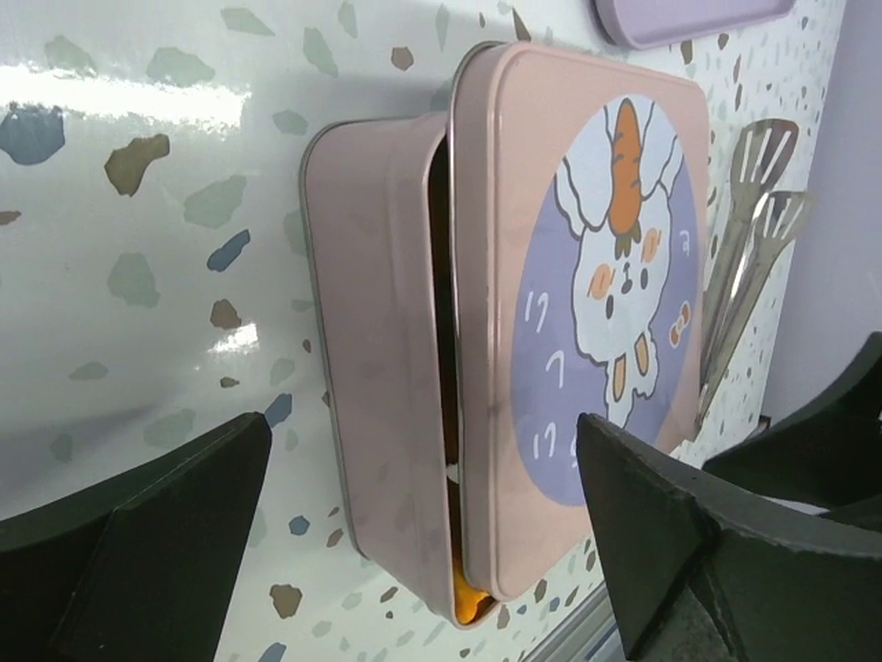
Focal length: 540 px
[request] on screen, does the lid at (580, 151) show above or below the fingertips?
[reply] In the picture, the lid at (580, 151) is above the fingertips.
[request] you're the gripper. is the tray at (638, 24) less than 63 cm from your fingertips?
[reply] yes
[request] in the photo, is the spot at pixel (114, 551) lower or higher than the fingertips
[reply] In the photo, the spot at pixel (114, 551) appears lower than the fingertips.
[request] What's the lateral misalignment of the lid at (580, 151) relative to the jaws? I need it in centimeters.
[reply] Roughly 5.0 cm to the right for the lid at (580, 151).
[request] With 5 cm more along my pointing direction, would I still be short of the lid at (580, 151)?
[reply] yes
